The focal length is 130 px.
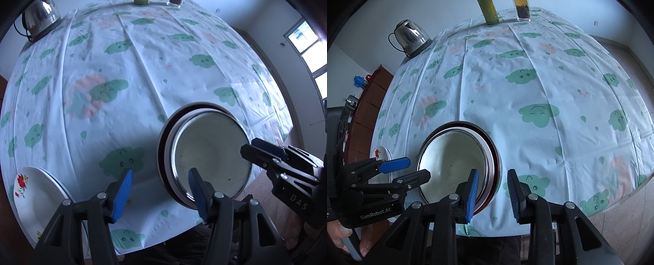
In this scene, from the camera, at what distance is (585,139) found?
0.539 feet

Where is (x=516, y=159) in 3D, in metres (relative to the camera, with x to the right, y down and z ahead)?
(0.038, 0.029, 0.188)

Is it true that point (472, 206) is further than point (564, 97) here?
No

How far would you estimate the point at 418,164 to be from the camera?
15.8cm

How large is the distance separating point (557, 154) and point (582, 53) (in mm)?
304

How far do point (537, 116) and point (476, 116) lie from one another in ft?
0.358

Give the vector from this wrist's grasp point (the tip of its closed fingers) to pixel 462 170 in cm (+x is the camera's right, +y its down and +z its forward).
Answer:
(-4.1, 0.4, 3.5)

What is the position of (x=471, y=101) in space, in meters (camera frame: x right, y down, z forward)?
(-0.042, -0.081, 0.246)

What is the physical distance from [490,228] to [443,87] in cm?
32.4

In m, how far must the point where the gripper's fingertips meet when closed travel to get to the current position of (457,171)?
0.060

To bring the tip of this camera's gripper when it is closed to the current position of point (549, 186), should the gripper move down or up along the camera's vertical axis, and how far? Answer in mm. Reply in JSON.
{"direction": "down", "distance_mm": 31}

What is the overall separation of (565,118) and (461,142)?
0.169 meters

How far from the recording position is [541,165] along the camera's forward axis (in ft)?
0.573

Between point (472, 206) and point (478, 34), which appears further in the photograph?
point (478, 34)

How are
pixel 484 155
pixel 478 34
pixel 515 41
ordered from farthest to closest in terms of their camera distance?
1. pixel 478 34
2. pixel 515 41
3. pixel 484 155

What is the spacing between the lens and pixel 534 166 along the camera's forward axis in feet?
0.582

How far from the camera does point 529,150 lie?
186 mm

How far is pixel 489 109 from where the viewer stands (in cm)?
22.7

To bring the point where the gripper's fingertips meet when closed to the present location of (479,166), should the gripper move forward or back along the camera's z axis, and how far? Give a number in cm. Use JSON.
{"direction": "forward", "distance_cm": 2.3}

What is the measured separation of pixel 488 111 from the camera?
226 mm

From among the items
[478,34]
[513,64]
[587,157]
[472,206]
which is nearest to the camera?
[472,206]

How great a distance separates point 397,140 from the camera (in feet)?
0.943

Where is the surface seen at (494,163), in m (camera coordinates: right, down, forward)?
(0.003, 0.024, 0.128)

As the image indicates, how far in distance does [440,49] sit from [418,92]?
0.250 m

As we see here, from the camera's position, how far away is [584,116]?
17.4cm

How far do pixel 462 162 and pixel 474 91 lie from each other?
0.528 ft
